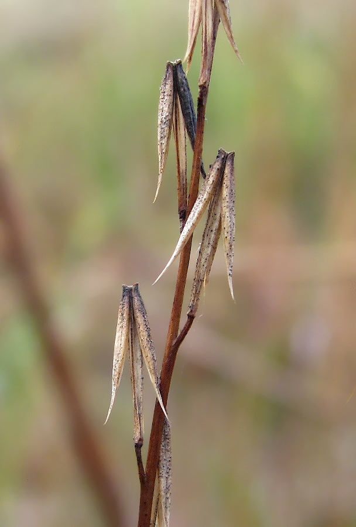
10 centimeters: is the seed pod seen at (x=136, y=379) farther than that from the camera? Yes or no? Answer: No.
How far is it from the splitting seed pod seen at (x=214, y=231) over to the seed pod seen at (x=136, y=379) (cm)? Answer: 1.0 centimeters.
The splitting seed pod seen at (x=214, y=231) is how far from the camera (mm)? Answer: 41 millimeters.
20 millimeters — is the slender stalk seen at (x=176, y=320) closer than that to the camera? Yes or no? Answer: No.
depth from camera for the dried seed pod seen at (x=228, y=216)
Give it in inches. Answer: 1.6 inches.
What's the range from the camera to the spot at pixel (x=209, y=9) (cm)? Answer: 3.9 centimeters.
